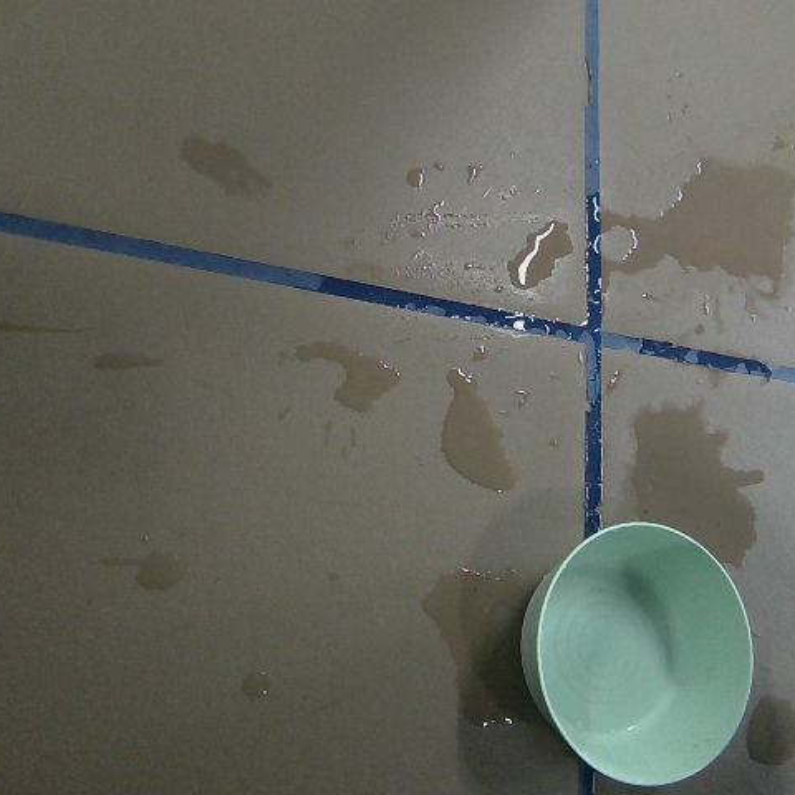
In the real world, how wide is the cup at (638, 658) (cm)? A gripper closing on the cup at (638, 658) needs an opening of about 11.5 cm.
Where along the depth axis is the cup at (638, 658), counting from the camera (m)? From the lens, the cup at (638, 658) is about 0.408 m away.
